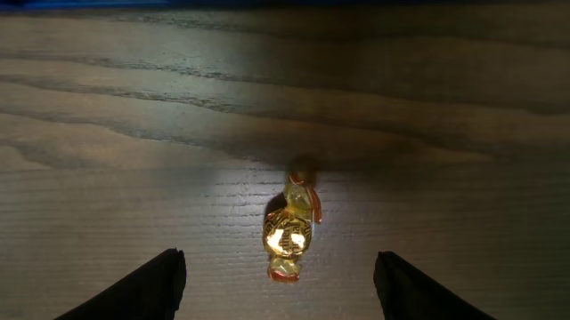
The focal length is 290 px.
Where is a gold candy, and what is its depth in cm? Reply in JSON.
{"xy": [288, 223], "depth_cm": 12.7}
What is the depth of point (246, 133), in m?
0.126
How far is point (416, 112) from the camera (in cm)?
12.4
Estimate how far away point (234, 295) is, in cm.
15.7
